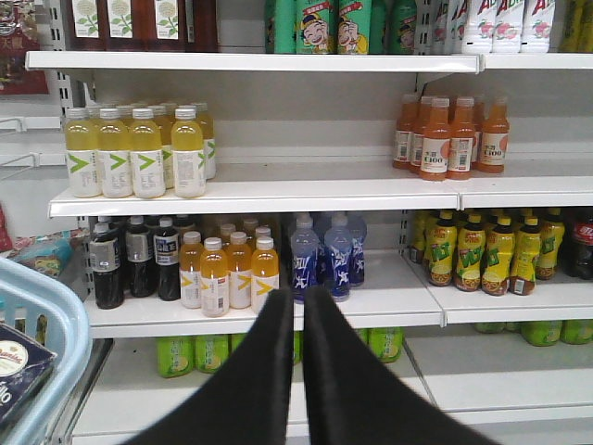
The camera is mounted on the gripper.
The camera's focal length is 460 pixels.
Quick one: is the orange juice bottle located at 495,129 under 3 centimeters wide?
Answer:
No
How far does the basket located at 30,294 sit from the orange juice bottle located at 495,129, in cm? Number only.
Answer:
113.0
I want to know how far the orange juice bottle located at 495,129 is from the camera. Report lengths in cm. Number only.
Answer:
117.1
